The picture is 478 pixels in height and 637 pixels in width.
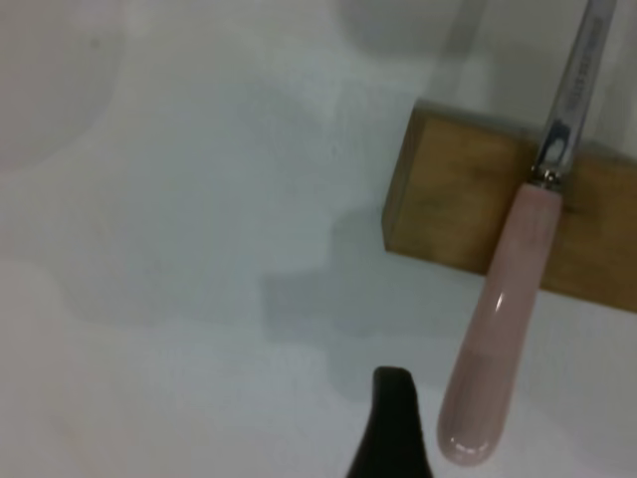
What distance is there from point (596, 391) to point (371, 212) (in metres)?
0.086

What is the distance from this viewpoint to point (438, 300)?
17.6 centimetres

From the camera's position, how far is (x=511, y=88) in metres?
0.159

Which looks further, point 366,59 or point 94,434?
point 94,434

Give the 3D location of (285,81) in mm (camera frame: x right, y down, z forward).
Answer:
(-7, -44, 162)

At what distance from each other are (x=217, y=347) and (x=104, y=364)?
0.036 m

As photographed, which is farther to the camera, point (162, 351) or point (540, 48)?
point (162, 351)

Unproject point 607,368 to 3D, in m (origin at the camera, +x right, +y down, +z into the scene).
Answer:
(0.086, 0.036, 0.178)

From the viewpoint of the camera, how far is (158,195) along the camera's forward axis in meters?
0.173

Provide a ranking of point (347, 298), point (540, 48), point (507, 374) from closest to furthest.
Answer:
1. point (507, 374)
2. point (540, 48)
3. point (347, 298)

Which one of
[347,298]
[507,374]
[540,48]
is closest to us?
[507,374]

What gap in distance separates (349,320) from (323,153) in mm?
50

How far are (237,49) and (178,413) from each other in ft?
0.366

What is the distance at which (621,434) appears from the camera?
18.3 cm

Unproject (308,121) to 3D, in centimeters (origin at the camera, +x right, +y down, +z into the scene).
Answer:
(-0.1, -3.3, 16.5)

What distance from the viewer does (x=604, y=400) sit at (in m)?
0.181

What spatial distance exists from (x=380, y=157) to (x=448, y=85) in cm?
2.6

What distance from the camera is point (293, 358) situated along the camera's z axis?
0.184 metres

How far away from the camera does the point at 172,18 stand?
0.524 feet

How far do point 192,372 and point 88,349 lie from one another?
3.3 centimetres

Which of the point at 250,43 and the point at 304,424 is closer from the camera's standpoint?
the point at 250,43

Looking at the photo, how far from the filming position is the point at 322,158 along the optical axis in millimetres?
167

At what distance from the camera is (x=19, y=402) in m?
0.194
